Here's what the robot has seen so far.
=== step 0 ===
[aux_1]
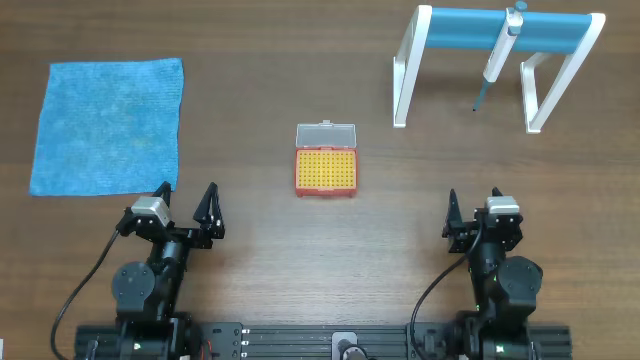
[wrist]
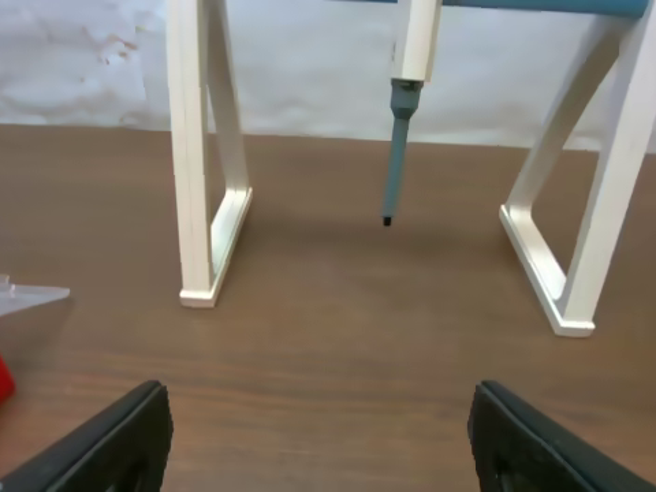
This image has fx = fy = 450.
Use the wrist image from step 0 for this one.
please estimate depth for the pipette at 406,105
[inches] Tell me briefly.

Estimated at 10 inches.

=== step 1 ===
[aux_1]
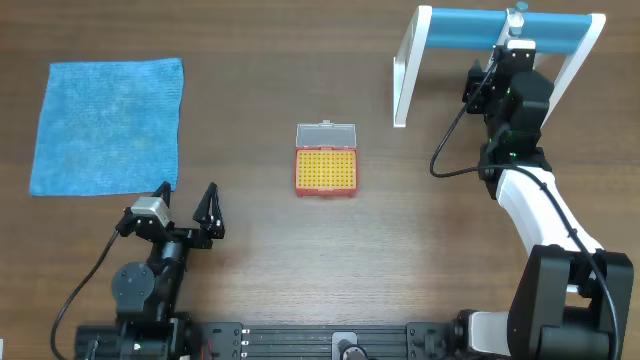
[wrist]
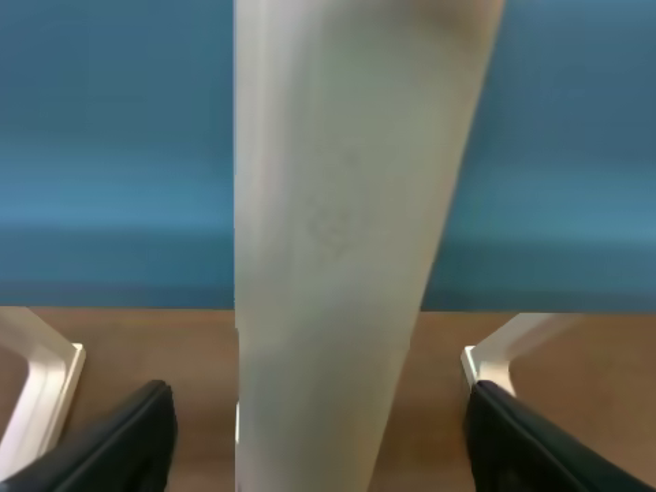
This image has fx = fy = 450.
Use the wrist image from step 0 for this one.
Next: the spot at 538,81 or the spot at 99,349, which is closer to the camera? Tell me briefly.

It's the spot at 99,349.

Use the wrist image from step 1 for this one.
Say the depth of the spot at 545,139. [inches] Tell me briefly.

Maybe 3 inches.

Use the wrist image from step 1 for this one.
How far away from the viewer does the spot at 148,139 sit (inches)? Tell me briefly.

The camera is 3 inches from the spot at 148,139.

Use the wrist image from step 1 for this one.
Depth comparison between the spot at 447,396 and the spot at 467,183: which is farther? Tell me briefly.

Probably the spot at 447,396.

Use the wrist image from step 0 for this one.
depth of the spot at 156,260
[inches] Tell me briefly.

Depth: 15 inches.

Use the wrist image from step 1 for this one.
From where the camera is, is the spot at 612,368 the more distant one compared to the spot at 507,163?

Yes

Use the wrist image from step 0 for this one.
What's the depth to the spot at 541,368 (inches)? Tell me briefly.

Approximately 12 inches.

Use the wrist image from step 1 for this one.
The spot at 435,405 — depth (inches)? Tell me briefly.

Estimated at 12 inches.

